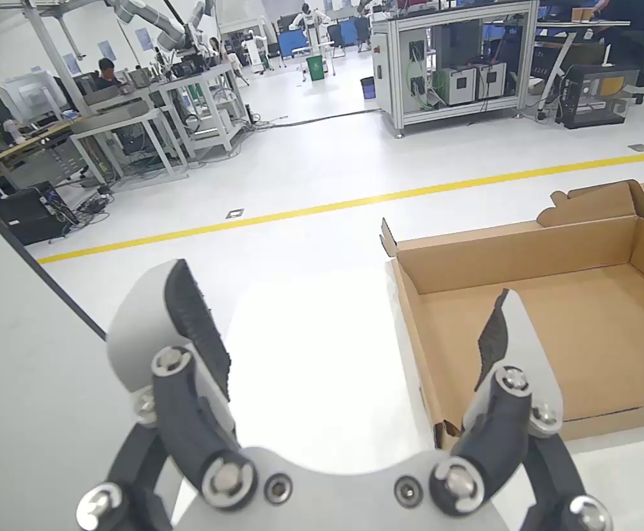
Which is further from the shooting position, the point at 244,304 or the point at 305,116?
the point at 305,116

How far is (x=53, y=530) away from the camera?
0.396 m

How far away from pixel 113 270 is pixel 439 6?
3.443m

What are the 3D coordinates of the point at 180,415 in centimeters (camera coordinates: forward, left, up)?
(7.0, 3.3, -3.4)

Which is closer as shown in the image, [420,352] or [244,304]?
[420,352]

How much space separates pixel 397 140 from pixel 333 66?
14.221 ft

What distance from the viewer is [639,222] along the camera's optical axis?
0.340 metres

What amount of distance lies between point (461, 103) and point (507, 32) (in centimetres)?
86.2

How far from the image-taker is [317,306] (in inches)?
17.18

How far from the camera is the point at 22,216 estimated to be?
102.96 inches

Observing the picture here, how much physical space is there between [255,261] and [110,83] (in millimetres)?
3665

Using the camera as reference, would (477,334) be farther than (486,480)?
Yes

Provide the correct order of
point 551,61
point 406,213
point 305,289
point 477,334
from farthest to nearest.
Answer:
point 551,61
point 406,213
point 305,289
point 477,334

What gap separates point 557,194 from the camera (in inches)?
21.37

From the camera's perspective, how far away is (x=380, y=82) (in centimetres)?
303.5

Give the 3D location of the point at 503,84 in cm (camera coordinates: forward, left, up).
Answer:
(270.4, -167.3, 167.9)

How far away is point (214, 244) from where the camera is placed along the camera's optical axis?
208.0 centimetres

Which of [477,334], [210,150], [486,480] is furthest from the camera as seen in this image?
[210,150]

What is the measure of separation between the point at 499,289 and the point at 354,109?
4.136 m

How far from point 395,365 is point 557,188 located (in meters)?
2.024

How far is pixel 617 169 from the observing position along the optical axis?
5.785 ft

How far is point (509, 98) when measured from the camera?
8.944 feet

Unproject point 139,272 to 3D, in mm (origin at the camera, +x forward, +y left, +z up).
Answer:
(2001, 1165, -43)
